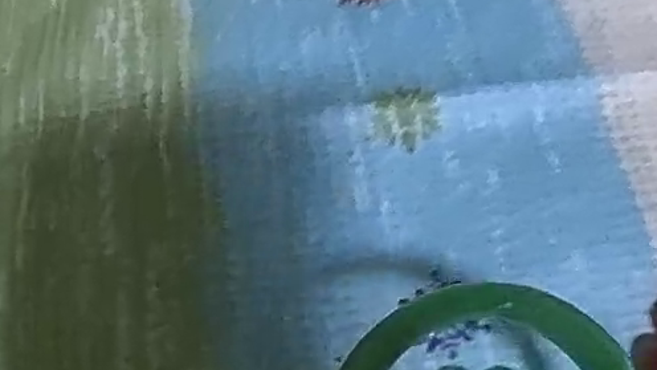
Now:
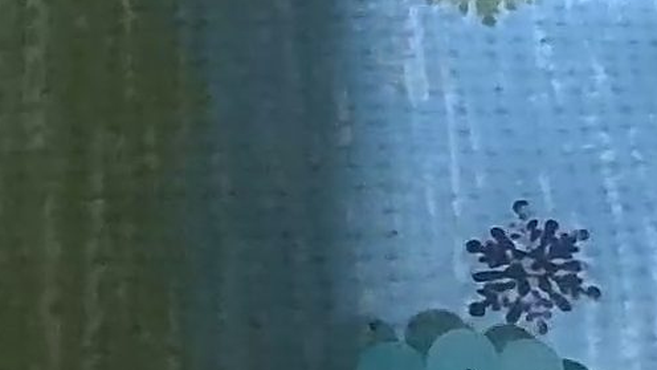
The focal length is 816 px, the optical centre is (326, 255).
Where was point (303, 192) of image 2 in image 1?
[288, 275]
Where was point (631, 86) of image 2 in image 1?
[515, 185]
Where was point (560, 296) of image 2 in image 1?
[464, 331]
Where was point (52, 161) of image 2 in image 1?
[122, 263]
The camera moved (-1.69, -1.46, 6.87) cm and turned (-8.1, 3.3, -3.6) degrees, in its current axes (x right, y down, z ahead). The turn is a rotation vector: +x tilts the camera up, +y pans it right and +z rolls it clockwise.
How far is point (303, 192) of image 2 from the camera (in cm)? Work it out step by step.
Same point in image 1: (288, 275)
Lens distortion: small
With the camera's turn undone = (288, 275) rotated by (8.1, -3.3, 3.6) degrees = (243, 155)
Disparity in x = 243 − 303 = -60 px
Pixels from centre = 243 − 326 = -83 px
Depth = (focal length × move right − pixels from centre × move ahead) ÷ disparity = (816 × (-1.69) − (-83) × 6.87) ÷ (-60) = (-1379.04 − (-570.21)) ÷ (-60) = -808.83 ÷ (-60) = 13.5 cm
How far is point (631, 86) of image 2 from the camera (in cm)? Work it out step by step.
Same point in image 1: (515, 185)
Lens distortion: too large to triangulate
Depth ≈ 14.4 cm
